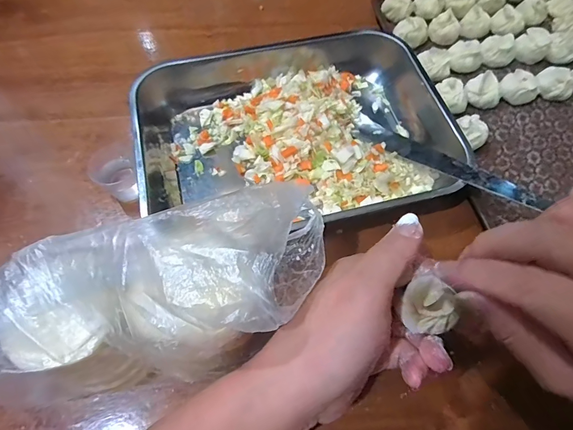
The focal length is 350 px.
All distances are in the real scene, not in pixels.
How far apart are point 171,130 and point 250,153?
80 millimetres

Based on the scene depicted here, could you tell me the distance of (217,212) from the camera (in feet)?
0.54

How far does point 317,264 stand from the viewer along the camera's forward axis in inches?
7.09

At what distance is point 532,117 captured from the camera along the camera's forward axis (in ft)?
1.11

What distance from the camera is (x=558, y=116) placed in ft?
1.11

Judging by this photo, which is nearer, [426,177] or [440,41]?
[426,177]

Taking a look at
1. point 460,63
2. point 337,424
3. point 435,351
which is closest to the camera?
point 435,351

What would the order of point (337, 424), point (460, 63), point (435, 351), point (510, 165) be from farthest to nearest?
1. point (460, 63)
2. point (510, 165)
3. point (337, 424)
4. point (435, 351)

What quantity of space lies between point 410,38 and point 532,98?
0.428 feet

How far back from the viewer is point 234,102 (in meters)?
0.34

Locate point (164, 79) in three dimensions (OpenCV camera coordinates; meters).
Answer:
(-0.112, -0.124, 0.323)

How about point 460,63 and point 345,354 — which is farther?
point 460,63

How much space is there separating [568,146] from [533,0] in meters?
0.19

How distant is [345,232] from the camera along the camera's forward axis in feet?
0.94

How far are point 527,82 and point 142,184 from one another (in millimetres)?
356

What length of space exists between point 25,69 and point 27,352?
33.0 cm

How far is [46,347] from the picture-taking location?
186 millimetres

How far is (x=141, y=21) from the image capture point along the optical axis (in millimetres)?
412

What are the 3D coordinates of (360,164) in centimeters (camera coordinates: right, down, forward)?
(5.9, -4.1, 28.3)

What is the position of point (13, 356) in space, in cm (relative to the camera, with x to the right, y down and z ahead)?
(-14.5, 7.5, 18.8)

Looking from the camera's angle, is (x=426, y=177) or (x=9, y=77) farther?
(x=9, y=77)

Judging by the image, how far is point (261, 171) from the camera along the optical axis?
0.30 meters

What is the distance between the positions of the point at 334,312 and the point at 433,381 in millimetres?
129
